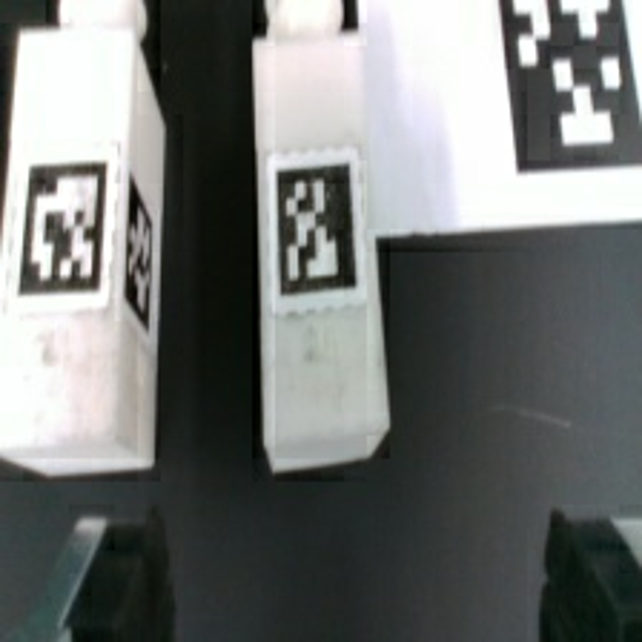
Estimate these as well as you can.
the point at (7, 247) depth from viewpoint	11.2 centimetres
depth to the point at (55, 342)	10.9 centimetres
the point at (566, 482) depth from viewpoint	14.1 centimetres
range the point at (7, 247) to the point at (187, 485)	5.8 centimetres
